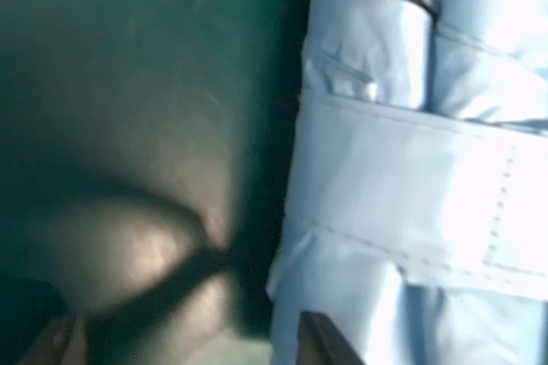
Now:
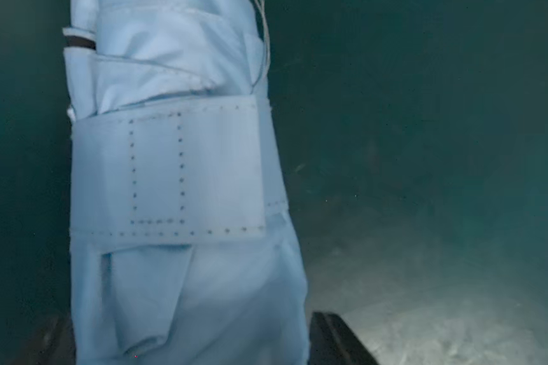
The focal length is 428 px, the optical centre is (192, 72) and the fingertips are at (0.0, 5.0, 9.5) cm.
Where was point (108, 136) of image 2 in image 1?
[468, 152]
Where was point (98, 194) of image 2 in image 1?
[428, 214]
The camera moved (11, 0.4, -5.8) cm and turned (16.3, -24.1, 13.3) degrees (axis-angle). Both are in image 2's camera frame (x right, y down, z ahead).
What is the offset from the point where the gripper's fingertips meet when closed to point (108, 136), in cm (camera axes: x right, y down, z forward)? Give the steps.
Same point in image 1: (468, 152)
Lens distortion: small
Corrected for the turn = (468, 152) rotated by (-16.3, 24.1, -13.3) degrees = (957, 233)
Parallax in x = 957 - 108 = 849 px
Pixels from centre = 957 - 192 = 765 px
Depth = (focal length * move right - pixels from centre * move ahead) / parallax = (428 * 11 - 765 * (-5.8)) / 849 = (4708 - (-4437)) / 849 = 9145 / 849 = 10.8 cm
Right of the camera = (x - centre x) * depth / focal length = (108 - 192) * 10.8 / 428 = -2.1 cm
Down from the camera = (y - centre y) * depth / focal length = (136 - 72) * 10.8 / 428 = 1.6 cm
Offset = (right, down, depth) - fingertips = (-2.1, 1.6, 10.8) - (0.0, 5.0, 9.5) = (-2.1, -3.4, 1.3) cm
Is that point where the fingertips would close? no
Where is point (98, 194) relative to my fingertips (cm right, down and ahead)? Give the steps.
Same point in image 1: (428, 214)
Lens distortion: small
Corrected for the turn = (428, 214) rotated by (-16.3, 24.1, -13.3) degrees = (928, 358)
Parallax in x = 928 - 98 = 830 px
Pixels from centre = 928 - 192 = 736 px
Depth = (focal length * move right - pixels from centre * move ahead) / parallax = (428 * 11 - 736 * (-5.8)) / 830 = (4708 - (-4268.8)) / 830 = 8976.8 / 830 = 10.8 cm
Right of the camera ~ -2.4 cm
Down from the camera ~ 2.9 cm
Offset = (right, down, depth) - fingertips = (-2.4, 2.9, 10.8) - (0.0, 5.0, 9.5) = (-2.4, -2.1, 1.3) cm
Is that point where the fingertips would close? no
